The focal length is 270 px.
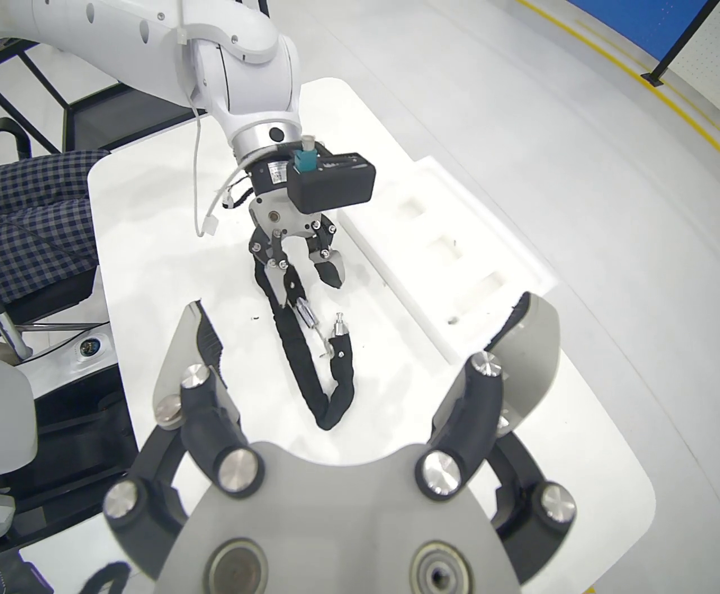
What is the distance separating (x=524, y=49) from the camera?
180.7 centimetres

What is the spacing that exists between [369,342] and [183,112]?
106.9cm

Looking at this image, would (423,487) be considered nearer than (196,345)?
Yes

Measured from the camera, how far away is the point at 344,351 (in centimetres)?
38.0

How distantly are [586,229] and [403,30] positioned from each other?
1.915m

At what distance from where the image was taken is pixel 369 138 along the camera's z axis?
1.815 ft

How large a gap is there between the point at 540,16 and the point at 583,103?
1224mm

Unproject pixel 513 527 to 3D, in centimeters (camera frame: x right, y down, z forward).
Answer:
(4.0, 6.0, 6.0)

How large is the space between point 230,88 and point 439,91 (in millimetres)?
1799

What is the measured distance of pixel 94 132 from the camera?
2.907 feet

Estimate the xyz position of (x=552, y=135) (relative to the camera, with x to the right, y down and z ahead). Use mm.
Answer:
(1155, -851, 1441)

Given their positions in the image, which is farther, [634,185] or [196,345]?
[634,185]

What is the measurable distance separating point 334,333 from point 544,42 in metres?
2.861

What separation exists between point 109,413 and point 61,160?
0.645 metres

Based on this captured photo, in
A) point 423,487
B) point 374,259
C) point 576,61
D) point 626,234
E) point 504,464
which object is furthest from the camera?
point 576,61

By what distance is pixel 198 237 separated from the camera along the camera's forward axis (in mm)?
464

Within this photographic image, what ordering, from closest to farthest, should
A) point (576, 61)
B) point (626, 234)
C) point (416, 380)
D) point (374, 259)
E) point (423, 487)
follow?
point (423, 487) → point (416, 380) → point (374, 259) → point (626, 234) → point (576, 61)

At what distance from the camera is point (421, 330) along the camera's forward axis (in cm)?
40.9

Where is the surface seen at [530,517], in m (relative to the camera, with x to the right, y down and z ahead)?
(0.044, 0.057, 0.059)

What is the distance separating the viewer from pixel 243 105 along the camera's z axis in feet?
0.820

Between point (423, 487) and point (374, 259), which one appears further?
point (374, 259)

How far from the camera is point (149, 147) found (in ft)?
1.800

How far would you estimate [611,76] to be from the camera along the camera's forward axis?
5.573 feet
